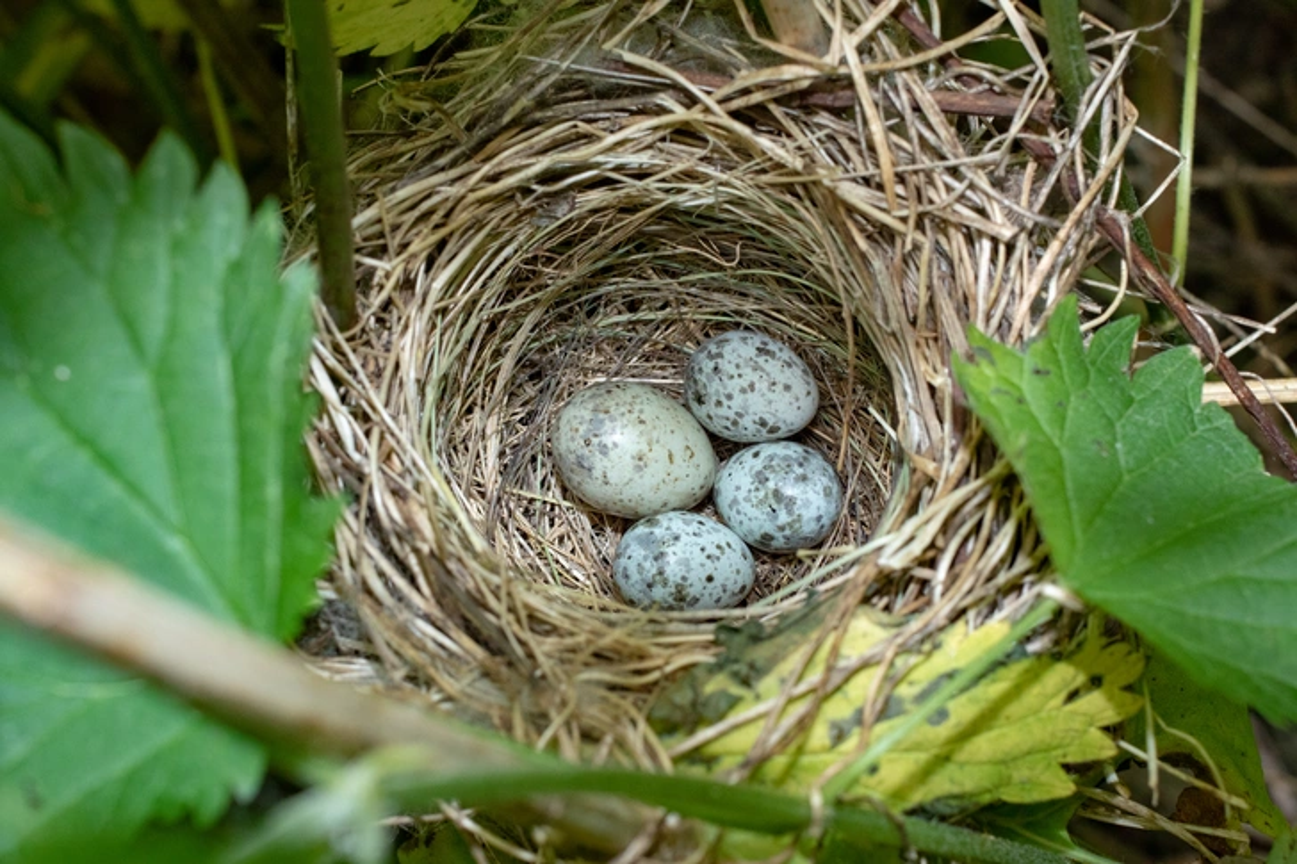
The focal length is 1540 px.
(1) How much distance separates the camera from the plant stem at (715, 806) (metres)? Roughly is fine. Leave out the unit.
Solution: 0.19
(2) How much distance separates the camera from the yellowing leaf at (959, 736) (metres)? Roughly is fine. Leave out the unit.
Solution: 0.22
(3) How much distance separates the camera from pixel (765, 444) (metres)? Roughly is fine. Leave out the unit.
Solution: 0.31
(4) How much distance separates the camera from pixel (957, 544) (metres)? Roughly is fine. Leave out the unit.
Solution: 0.23
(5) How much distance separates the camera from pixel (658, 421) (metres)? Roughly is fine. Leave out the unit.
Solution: 0.31
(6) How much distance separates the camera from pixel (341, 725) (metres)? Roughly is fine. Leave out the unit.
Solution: 0.15
